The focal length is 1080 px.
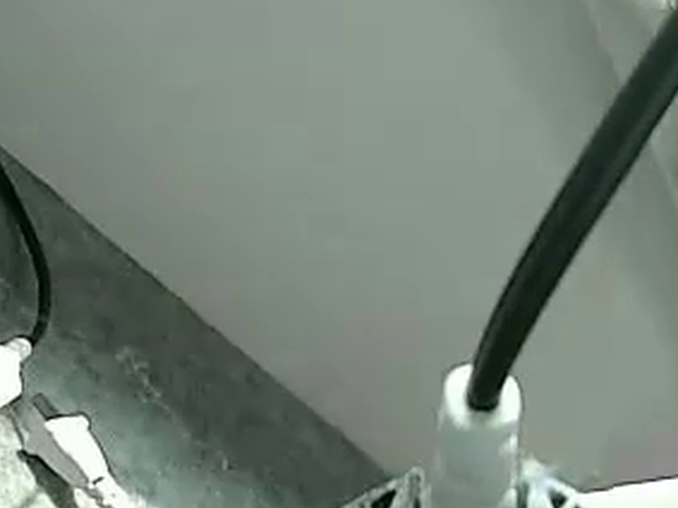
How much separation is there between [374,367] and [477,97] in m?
0.176

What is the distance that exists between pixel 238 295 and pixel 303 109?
0.108 m

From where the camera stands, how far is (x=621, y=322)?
610mm

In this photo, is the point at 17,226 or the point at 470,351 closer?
the point at 17,226

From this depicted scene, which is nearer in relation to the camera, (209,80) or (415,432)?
(209,80)

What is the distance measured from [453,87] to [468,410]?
0.398 meters

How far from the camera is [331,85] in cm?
49.0

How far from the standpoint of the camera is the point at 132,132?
0.480 m

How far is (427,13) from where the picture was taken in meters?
0.479

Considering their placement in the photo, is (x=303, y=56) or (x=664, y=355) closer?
(x=303, y=56)

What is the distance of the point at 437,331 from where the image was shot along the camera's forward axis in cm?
60.8

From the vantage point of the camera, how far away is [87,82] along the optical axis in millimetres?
460

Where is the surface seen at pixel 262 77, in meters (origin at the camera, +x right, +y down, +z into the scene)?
(-0.031, -0.074, 0.479)

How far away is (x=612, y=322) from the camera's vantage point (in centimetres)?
61.1

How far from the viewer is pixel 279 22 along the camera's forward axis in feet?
1.525

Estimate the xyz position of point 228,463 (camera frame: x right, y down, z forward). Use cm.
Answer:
(-5.5, 10.5, 54.7)

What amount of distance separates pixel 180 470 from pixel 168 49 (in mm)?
184
